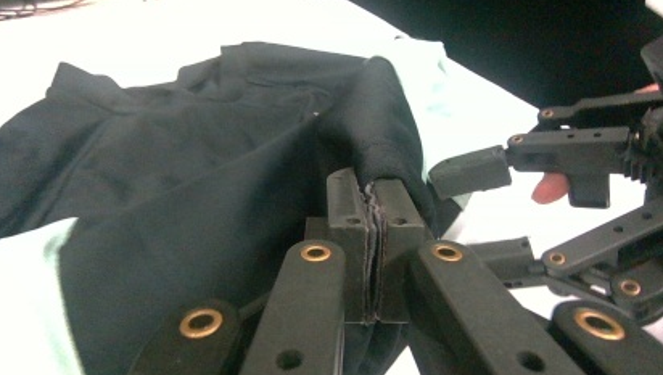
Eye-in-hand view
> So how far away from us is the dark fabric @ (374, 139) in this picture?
12.5cm.
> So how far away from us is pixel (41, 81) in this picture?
25.8cm.
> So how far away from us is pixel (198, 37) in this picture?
34.5cm.
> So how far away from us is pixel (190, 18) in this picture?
40.4cm.
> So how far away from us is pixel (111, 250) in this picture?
11.3cm.
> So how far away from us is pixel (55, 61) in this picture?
27.7cm.
